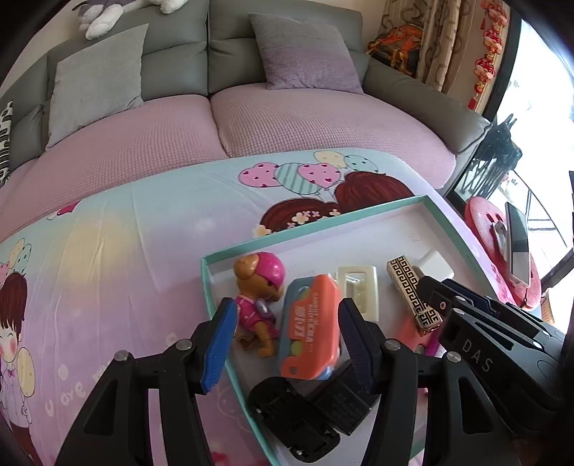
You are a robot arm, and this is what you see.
Operator: Which is closest to the camera between the point at [337, 124] and the point at [431, 286]?
Robot: The point at [431, 286]
Operator: What is the true 3D distance from the shallow teal-rimmed box at [323, 222] to the point at [431, 286]?
Robot: 0.114 m
Operator: The shallow teal-rimmed box at [323, 222] and the point at [275, 60]: which one is nearer to the camera?
Robot: The shallow teal-rimmed box at [323, 222]
Operator: Estimate depth: the point at [369, 239].
Robot: 0.232 m
